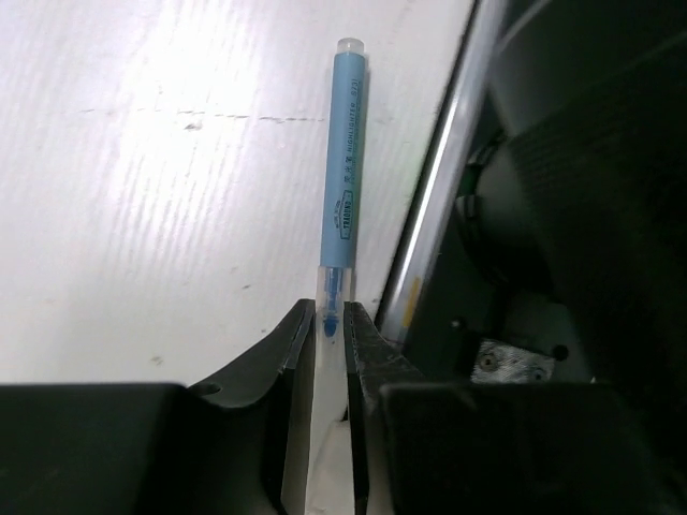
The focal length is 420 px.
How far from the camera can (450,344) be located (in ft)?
0.499

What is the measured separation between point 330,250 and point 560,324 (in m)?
0.088

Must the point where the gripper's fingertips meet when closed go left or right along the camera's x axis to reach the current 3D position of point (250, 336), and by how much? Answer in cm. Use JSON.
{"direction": "left", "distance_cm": 3.0}

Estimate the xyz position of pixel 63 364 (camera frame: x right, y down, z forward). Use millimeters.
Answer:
(-105, 37, 154)

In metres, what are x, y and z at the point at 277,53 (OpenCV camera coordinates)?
(-0.025, -0.076, 0.151)

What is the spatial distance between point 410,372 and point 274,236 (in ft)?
0.288

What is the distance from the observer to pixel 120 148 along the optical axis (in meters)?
0.151

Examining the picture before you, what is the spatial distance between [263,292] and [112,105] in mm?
87

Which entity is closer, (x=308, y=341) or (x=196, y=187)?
(x=308, y=341)

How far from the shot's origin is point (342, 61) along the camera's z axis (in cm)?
14.4

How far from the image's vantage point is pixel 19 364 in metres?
0.154

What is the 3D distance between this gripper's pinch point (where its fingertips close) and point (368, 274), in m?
0.020

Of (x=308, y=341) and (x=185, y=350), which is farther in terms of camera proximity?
(x=185, y=350)

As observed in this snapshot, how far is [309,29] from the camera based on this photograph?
0.151 m

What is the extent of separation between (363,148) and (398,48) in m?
0.039

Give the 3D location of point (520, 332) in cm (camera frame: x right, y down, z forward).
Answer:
(6.3, 2.5, 15.3)

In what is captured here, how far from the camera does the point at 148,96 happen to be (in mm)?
150

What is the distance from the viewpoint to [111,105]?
0.150 m

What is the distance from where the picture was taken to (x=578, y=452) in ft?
0.101

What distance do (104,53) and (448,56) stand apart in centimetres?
12.4

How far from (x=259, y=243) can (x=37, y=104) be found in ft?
0.306

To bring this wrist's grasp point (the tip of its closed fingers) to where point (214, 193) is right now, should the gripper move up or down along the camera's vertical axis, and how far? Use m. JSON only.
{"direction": "up", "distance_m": 0.042}

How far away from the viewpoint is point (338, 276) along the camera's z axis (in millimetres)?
150

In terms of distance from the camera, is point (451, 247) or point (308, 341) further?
point (451, 247)

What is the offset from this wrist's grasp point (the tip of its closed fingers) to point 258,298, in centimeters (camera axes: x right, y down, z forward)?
(-2.7, -0.3, 0.7)
